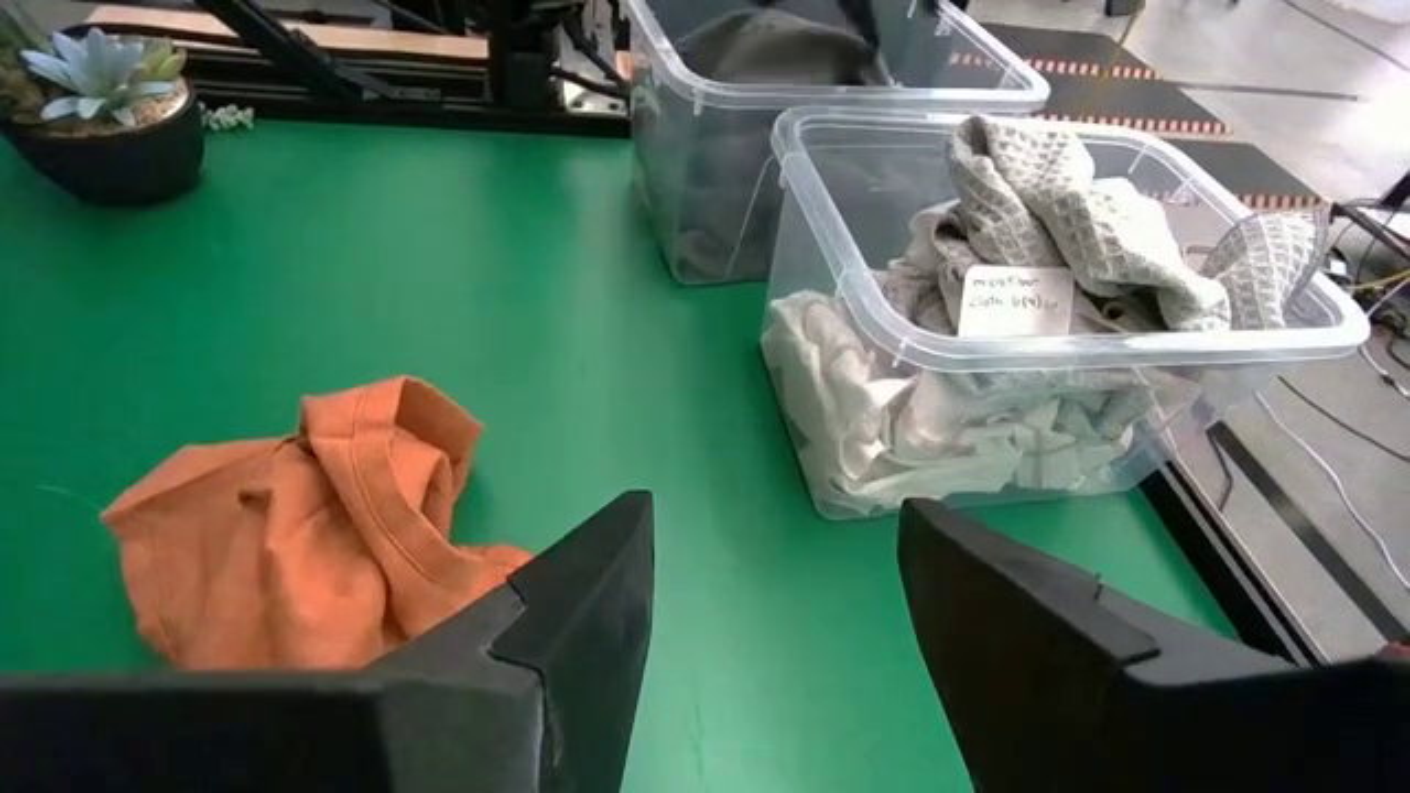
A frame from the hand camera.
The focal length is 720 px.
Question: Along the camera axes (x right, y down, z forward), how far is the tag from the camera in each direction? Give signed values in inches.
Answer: [4.4, -1.4, 10.5]

